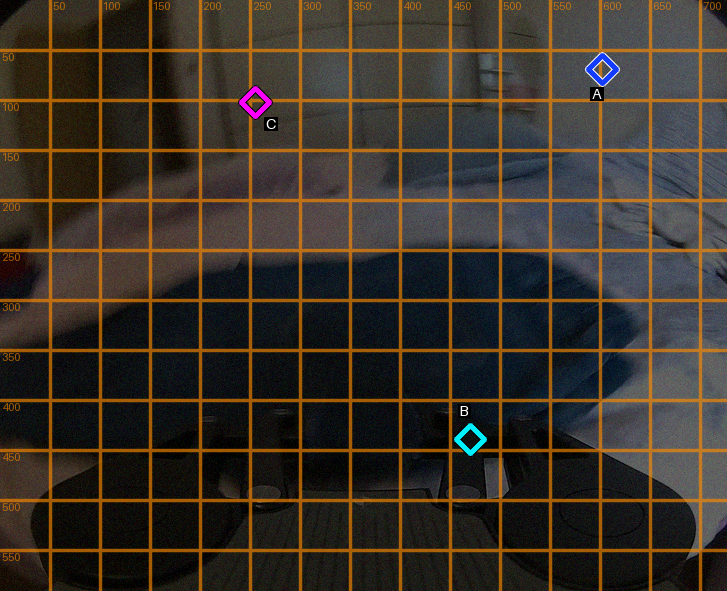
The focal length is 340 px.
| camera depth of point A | 820 mm. |
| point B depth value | 79 mm. |
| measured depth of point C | 1811 mm. |
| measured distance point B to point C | 2359 mm. |
